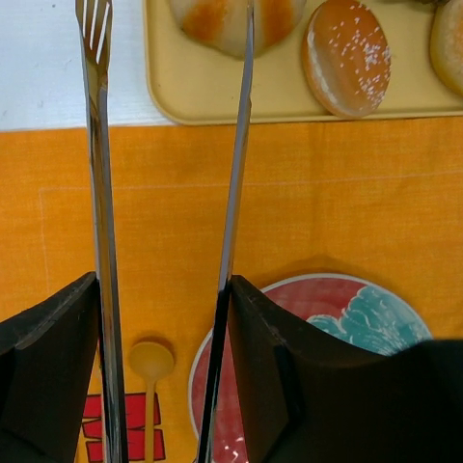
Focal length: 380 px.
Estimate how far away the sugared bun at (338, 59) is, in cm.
24.6
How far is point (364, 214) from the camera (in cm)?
30.9
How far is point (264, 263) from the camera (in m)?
0.32
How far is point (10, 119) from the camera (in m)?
0.30
